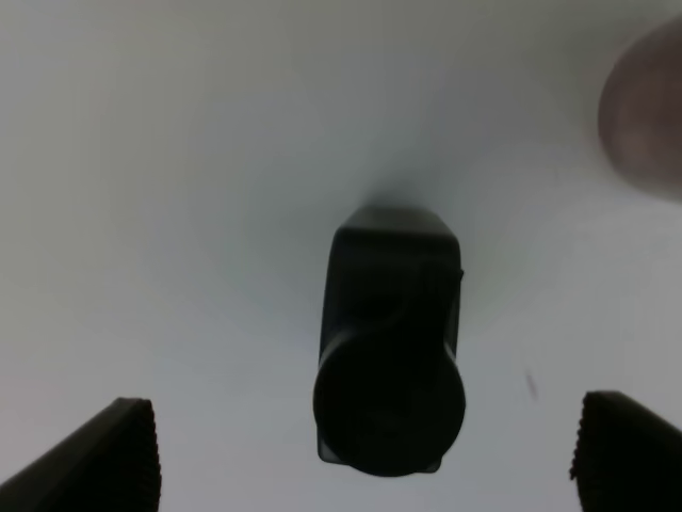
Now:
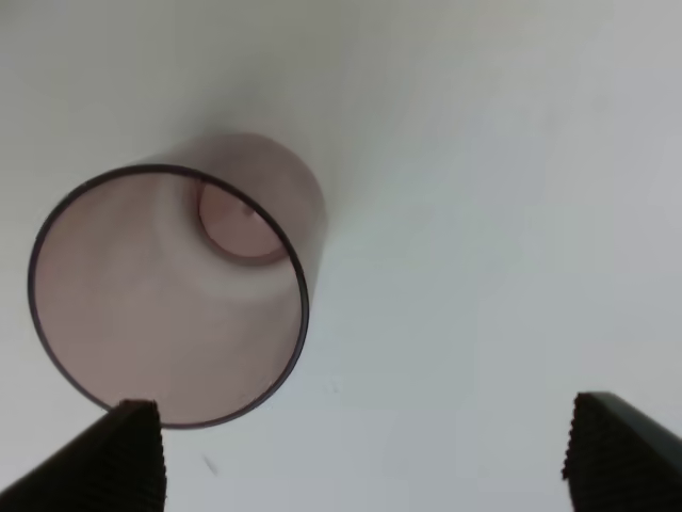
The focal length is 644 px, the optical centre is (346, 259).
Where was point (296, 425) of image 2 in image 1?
[640, 346]
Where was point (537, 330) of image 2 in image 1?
out of view
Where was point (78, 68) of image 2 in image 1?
out of view
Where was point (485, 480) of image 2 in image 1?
out of view
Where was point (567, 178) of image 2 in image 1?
out of view
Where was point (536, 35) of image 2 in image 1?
out of view
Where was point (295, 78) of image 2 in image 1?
out of view
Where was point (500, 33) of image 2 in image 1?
out of view
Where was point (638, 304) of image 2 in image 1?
out of view
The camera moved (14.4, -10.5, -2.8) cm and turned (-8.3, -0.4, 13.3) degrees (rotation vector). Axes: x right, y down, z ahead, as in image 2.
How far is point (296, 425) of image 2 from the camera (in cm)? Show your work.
Match in image 1: (640, 346)
Lens distortion: small
With the camera's turn undone = (640, 346) rotated by (8.3, 0.4, -13.3) degrees = (646, 183)
Disparity in x = 646 - 296 = 350 px
Pixels from centre = 646 - 346 = 300 px
Depth = (focal length * move right - pixels from centre * move ahead) / disparity = (644 * 14.4 - 300 * (-2.8)) / 350 = (9273.6 - (-840)) / 350 = 10113.6 / 350 = 28.9 cm
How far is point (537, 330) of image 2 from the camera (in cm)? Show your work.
Match in image 1: out of view, so can't triangulate
Depth by eye ≈ 27.3 cm
